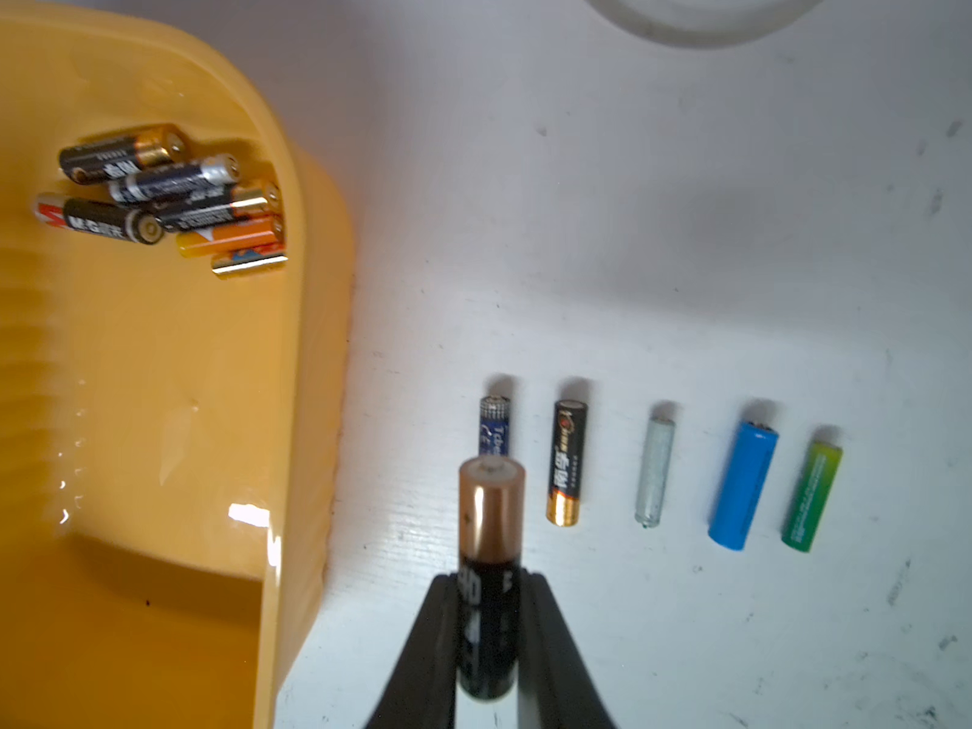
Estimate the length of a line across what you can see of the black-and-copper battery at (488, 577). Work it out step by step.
Real span ~ 1.2 cm
Opposite edges: (457, 576), (519, 578)
Apparent span = sqrt((519 - 457)**2 + (578 - 576)**2) = 62 px
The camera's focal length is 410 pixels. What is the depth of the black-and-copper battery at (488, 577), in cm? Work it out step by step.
Distance = focal length * real span / apparent span = 410 * 1.2 / 62 = 7.9 cm
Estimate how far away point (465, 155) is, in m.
0.166
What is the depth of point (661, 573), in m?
0.185
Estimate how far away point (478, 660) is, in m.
0.083
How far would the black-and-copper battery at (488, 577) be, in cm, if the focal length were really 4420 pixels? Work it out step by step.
Distance = focal length * real span / apparent span = 4420 * 1.2 / 62 = 85.5 cm
